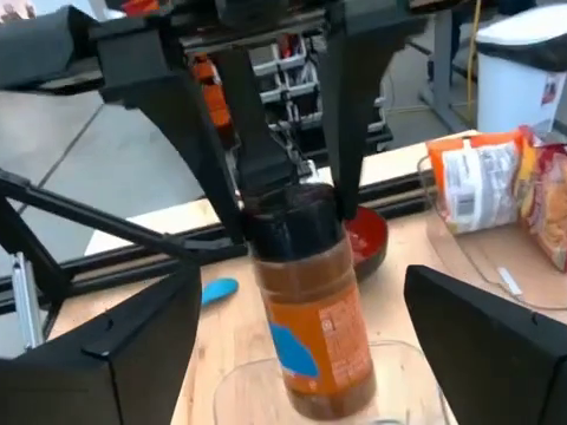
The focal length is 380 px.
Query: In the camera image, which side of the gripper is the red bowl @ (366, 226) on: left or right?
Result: right
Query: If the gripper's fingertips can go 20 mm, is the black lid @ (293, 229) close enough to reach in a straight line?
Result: No
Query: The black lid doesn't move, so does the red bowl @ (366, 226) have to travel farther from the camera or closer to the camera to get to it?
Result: closer
